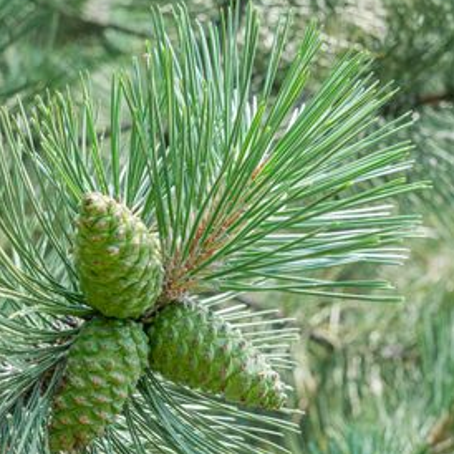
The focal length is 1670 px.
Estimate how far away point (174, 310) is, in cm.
77.4
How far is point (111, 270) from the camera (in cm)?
72.3
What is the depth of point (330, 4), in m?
1.122
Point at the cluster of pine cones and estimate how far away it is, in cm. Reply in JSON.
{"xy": [141, 342], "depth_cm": 75.8}
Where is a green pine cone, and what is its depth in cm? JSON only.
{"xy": [211, 357], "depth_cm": 75.9}
